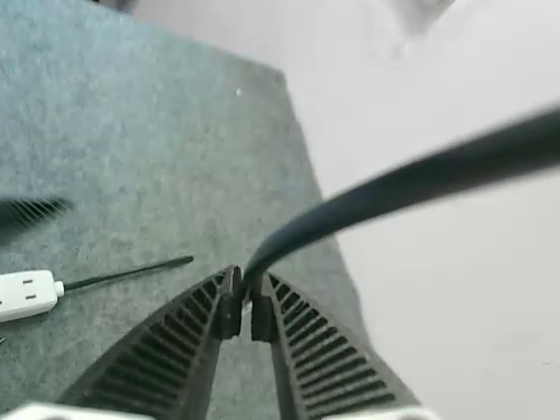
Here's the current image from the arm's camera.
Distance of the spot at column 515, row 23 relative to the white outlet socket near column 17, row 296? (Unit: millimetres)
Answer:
Estimated: 512 mm.
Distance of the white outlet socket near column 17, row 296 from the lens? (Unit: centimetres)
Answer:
About 32.3 cm from the camera.
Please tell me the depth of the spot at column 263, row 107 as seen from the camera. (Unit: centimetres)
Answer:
I'd estimate 64.9 cm.
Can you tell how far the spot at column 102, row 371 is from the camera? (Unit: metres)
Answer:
About 0.082 m.
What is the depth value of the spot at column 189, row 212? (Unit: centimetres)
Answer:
47.5 cm from the camera.
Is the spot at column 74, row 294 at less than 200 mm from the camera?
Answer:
nope
